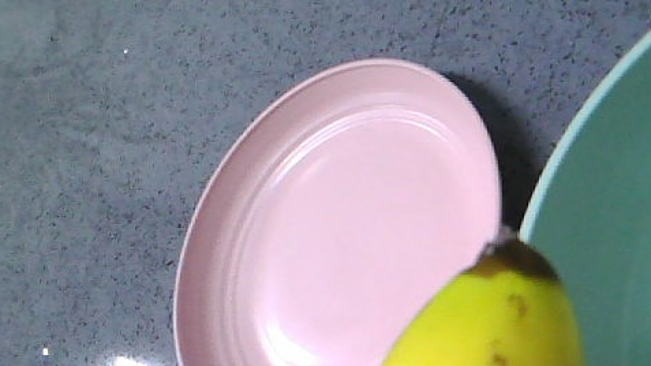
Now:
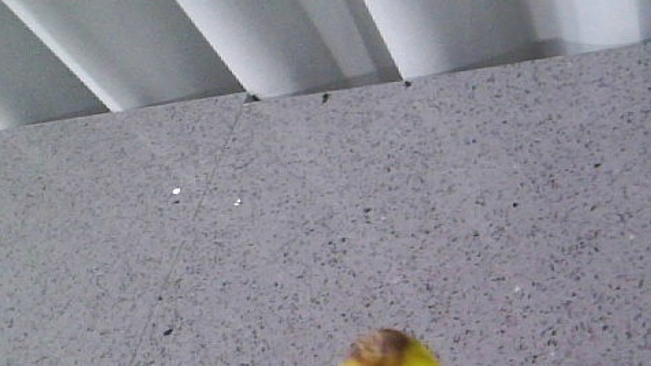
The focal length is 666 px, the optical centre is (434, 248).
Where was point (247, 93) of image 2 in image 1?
out of view
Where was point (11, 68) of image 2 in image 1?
out of view
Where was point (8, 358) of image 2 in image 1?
[312, 20]
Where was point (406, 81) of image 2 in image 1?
out of view
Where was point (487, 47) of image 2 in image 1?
out of view
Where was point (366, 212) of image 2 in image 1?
out of view
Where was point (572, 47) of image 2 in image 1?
out of view
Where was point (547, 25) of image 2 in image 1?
out of view
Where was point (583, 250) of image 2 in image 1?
out of view
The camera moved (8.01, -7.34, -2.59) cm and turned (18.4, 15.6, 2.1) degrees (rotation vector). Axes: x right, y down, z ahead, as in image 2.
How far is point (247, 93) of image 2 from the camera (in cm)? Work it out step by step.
Same point in image 1: out of view, so can't triangulate
Depth ≈ 52.1 cm
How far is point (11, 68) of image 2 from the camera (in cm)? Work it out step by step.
Same point in image 1: out of view, so can't triangulate
Depth ≈ 58.2 cm
